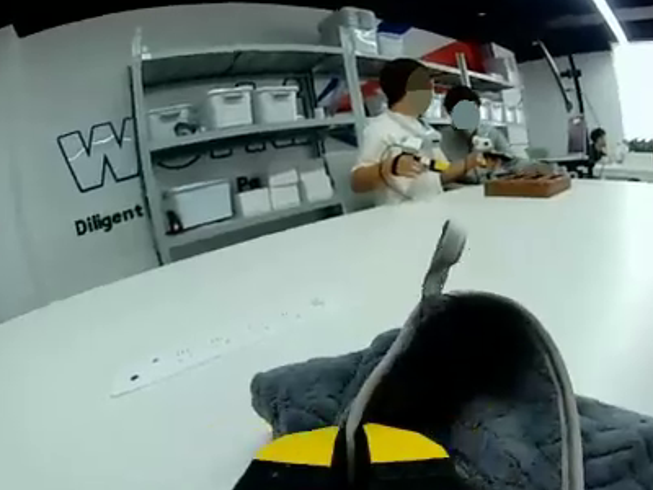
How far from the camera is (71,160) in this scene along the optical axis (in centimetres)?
188.6

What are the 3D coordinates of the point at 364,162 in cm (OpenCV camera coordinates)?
(15.5, -34.2, 139.7)

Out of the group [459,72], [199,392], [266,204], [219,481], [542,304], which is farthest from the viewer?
[459,72]

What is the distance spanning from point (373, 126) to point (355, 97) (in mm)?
1075

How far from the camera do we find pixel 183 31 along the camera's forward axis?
7.330 feet

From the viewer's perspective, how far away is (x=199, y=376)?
27.7 cm

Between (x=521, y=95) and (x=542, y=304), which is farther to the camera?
(x=521, y=95)

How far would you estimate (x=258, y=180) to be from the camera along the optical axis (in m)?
2.72

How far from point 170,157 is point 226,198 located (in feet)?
1.93

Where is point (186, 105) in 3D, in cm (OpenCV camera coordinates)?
(-87.7, -88.5, 192.3)

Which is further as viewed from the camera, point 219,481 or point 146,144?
point 146,144

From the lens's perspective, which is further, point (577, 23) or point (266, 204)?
point (577, 23)

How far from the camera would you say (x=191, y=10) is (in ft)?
7.34

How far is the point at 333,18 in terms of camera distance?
8.207 ft

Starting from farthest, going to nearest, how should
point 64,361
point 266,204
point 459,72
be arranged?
point 459,72, point 266,204, point 64,361

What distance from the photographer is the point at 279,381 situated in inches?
6.65

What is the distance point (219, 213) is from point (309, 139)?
115.3 centimetres

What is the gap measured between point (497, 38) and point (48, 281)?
19.684ft

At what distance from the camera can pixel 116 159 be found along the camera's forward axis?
2.09 m

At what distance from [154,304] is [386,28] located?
404.3 cm

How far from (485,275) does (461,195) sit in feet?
3.04

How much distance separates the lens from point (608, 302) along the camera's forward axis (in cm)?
25.6

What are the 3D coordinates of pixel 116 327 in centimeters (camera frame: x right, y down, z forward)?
(-31.3, 11.5, 43.4)
